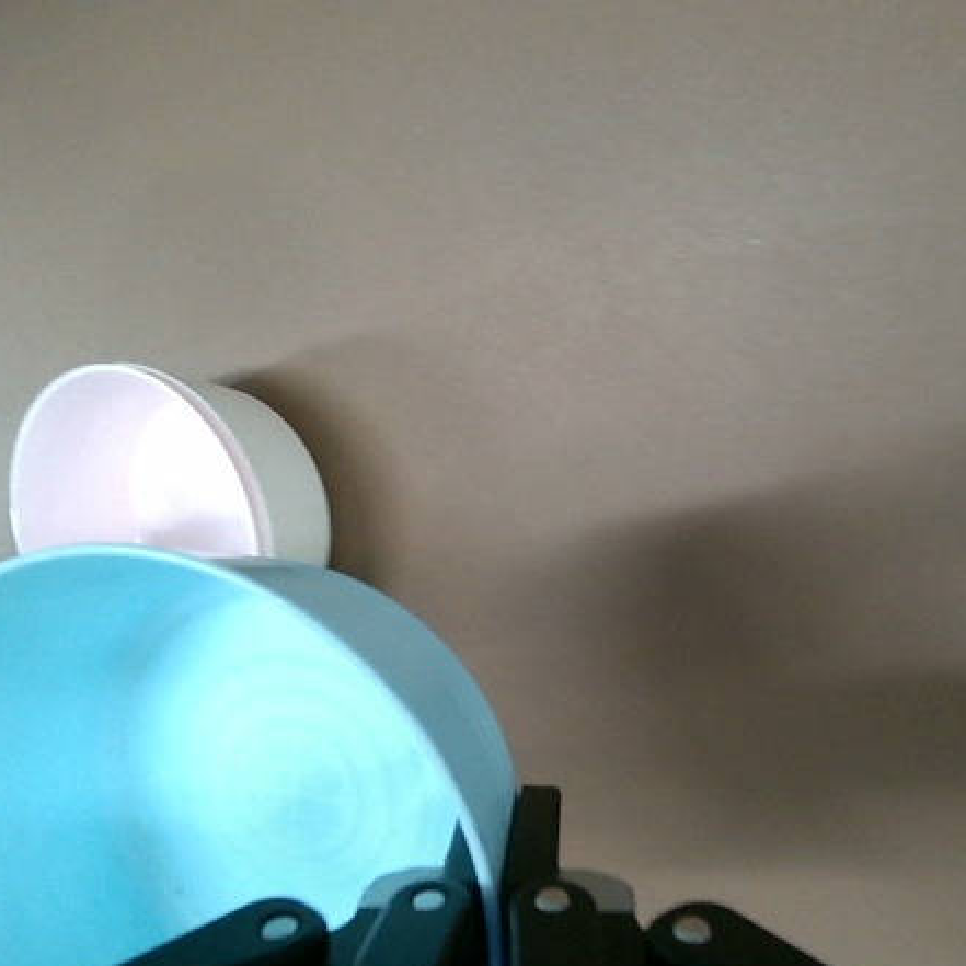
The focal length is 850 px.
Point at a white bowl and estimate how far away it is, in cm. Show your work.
Pixel: (132, 454)
Opposite edges: (13, 454), (315, 468)
Size in the image = √((315 − 13)² + (468 − 454)²) = 302 px
True size ≈ 10.9 cm
Distance from the camera = focal length × true size ÷ size in the image = 850 × 10.9 ÷ 302 = 30.7 cm
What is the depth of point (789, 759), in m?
0.270
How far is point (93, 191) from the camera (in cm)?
34.2
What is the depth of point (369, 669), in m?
0.119
